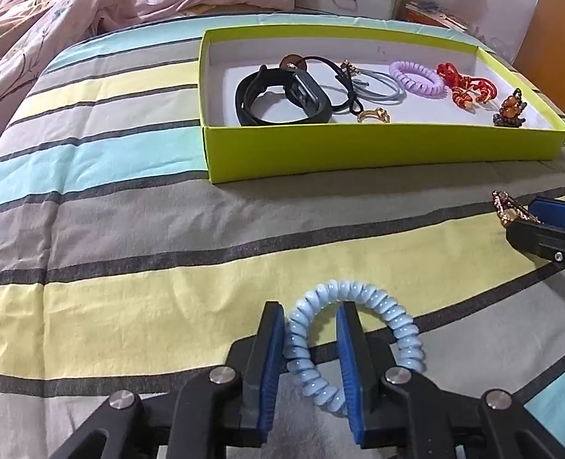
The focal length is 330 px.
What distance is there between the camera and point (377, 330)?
125mm

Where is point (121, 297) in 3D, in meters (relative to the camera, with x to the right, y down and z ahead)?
(-0.068, 0.028, 0.126)

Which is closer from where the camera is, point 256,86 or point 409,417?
point 409,417

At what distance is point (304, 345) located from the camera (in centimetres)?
11.8

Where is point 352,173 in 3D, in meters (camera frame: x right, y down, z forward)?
(0.038, -0.031, 0.178)

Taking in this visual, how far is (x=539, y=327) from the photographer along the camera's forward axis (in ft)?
0.406

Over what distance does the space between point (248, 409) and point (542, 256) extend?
16.1cm

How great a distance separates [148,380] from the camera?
10.8 cm

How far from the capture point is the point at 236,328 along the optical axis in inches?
4.86

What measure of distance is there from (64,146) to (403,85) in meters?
0.259

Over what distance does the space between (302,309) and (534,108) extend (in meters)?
0.276

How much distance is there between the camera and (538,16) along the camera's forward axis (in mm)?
896

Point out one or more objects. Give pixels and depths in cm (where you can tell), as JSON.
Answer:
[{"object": "tray", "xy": [370, 156], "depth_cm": 17.2}, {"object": "light blue spiral hair tie", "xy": [370, 318]}, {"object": "clip", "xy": [504, 210], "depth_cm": 16.8}]

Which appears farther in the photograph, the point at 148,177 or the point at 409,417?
the point at 148,177

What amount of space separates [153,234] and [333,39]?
0.743ft

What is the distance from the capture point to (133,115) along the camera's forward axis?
205 mm

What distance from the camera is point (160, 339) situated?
0.386 feet

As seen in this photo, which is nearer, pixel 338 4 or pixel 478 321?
pixel 478 321
